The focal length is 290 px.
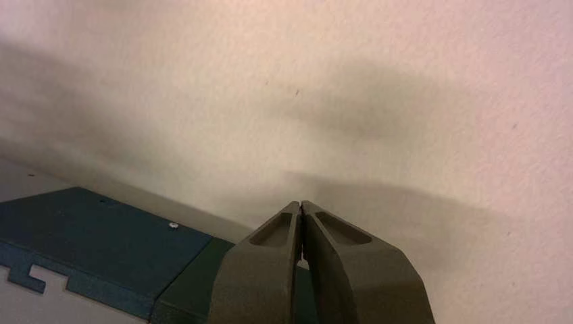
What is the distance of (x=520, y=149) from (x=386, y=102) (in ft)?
0.28

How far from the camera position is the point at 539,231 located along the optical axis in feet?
0.57

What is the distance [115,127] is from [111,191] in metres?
0.04

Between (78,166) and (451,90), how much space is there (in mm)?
247

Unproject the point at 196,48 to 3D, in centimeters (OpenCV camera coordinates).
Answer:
(-5.4, -7.3, 18.2)

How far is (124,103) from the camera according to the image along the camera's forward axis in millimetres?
189

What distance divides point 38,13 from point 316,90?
191mm

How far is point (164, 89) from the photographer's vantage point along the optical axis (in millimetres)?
186

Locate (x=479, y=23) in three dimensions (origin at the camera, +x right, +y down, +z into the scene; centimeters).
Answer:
(11.6, -8.3, 16.8)

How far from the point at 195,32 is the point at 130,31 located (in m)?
0.04

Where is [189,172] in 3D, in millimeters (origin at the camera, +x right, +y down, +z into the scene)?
(-61, 6, 189)

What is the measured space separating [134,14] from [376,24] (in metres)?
0.15

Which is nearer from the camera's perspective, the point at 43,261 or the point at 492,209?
the point at 43,261

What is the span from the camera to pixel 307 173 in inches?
7.21

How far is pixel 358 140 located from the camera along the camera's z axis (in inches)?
7.05

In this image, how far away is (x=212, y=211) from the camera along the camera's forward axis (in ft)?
0.62

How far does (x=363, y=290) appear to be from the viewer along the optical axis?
70 mm

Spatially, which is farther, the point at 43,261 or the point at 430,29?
the point at 430,29

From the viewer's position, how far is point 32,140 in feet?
0.65

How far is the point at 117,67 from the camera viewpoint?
0.19 metres
